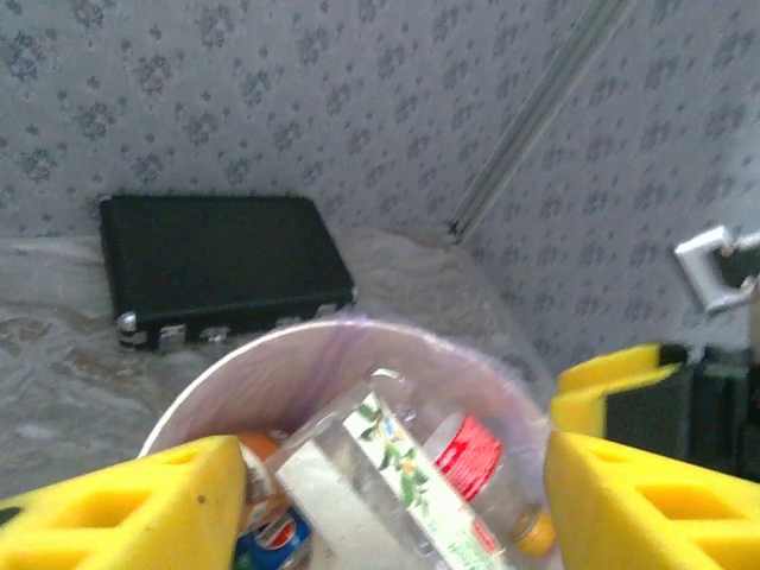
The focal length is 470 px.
Is the bin seen at (238,368) to the right of the red-label bottle seen at (469,451) or to the left of it, in the image? Format: JSON
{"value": "left"}
Which horizontal direction in the frame leads the bin seen at (238,368) to the flowered bottle seen at (410,481)? Format: JSON
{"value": "right"}
Direction in the image for moving the flowered bottle seen at (410,481) to the bin seen at (238,368)? Answer up or down. Format: JSON
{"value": "up"}
Picture the gripper moving 0.2 metres forward the way it points: would its fingertips end up past the flowered bottle seen at (410,481)? Format: JSON
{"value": true}
Does pushing the gripper 0.25 metres ahead make its fingertips undershoot the red-label bottle seen at (469,451)? Format: JSON
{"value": false}
